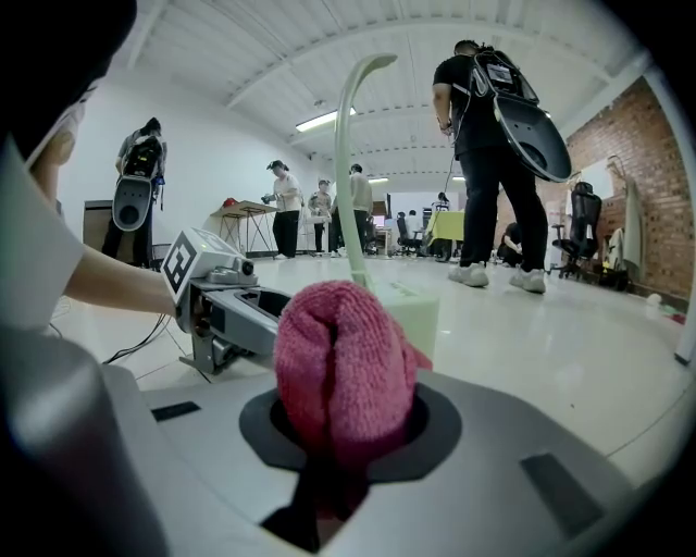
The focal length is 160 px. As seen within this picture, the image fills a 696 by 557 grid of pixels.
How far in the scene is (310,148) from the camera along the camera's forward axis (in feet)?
12.277

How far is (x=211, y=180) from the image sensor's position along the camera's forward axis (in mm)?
1886

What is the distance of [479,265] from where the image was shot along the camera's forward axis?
619mm

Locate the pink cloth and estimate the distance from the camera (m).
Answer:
(342, 366), 0.069 m

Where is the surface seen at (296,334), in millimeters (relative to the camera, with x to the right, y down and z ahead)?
(-26, 26, 72)

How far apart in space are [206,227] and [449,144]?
17.988 ft

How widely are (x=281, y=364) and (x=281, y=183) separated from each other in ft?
9.653

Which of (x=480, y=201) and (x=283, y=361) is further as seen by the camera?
(x=480, y=201)

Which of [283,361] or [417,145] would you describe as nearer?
[283,361]

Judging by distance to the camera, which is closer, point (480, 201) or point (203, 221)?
point (480, 201)

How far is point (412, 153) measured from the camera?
12.544ft

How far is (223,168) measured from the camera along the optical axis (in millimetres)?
2014

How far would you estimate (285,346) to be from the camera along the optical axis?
0.072 metres

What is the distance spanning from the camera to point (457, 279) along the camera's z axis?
29.89 inches

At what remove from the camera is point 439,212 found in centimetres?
204.8

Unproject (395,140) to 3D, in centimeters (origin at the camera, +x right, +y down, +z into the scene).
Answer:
(108.1, -348.8, 334.8)

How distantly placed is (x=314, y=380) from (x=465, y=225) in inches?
34.12

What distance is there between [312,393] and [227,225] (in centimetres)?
315.3
